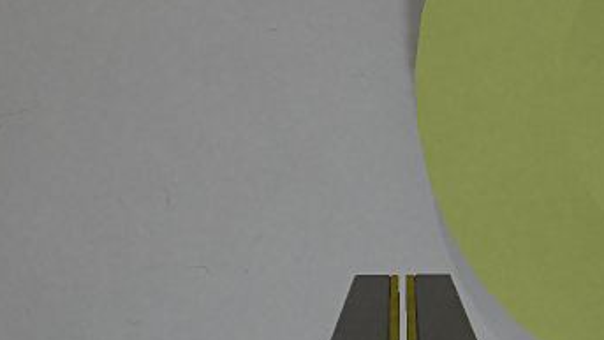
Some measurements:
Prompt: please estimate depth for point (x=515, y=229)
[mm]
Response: 309 mm.

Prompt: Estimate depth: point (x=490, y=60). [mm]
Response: 299 mm.

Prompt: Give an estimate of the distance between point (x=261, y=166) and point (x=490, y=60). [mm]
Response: 103 mm.

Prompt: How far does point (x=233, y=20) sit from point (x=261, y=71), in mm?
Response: 21 mm.

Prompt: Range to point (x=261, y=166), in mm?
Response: 357 mm.

